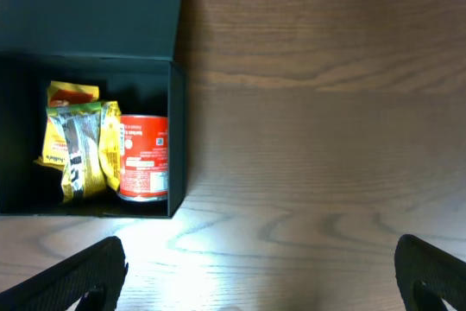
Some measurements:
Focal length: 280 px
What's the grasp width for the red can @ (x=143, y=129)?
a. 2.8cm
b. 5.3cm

b.

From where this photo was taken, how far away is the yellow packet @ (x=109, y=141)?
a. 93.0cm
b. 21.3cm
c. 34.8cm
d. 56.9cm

c.

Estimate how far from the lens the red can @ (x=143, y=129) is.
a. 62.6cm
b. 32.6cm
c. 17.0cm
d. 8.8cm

b.

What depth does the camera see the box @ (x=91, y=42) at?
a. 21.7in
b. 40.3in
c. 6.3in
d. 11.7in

d.

